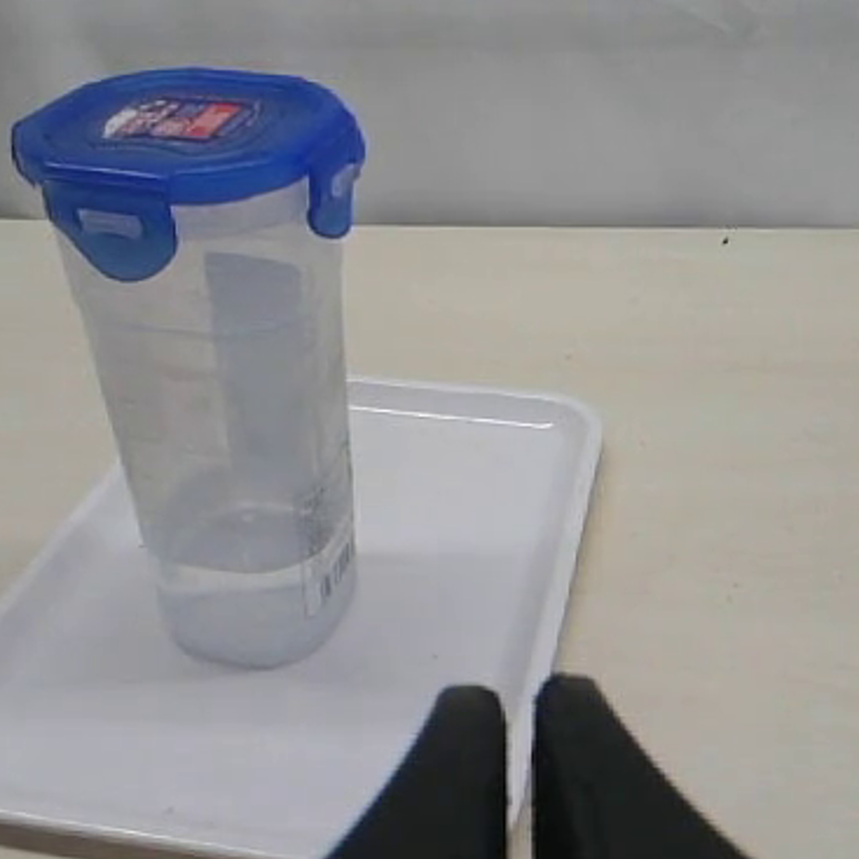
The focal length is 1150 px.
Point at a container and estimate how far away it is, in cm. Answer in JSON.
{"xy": [197, 186], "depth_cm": 27.4}
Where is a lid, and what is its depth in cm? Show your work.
Pixel: (129, 146)
Edges: (45, 195), (358, 128)
Size in pixels = √((358 − 45)² + (195 − 128)²) = 320 px
Actual size ≈ 8.1 cm
Distance from the camera = focal length × actual size ÷ size in pixels = 1150 × 8.1 ÷ 320 = 29.1 cm
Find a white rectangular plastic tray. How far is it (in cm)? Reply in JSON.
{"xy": [66, 719], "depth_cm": 37.2}
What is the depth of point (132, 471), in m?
0.349
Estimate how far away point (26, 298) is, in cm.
62.5
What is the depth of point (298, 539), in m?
0.363
